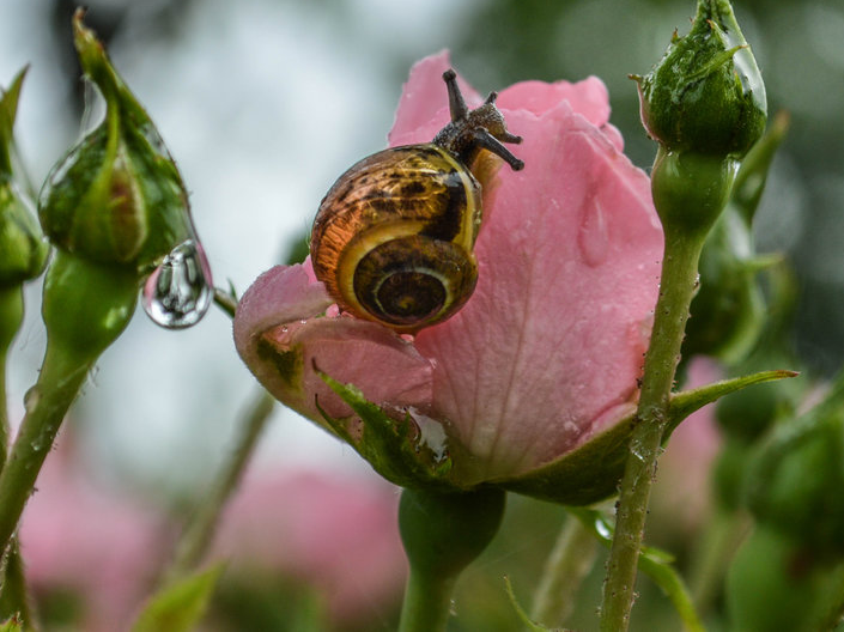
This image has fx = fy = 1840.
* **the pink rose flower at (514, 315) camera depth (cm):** 19
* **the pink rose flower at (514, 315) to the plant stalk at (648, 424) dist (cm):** 2
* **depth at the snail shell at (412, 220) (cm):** 17
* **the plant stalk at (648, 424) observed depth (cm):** 17
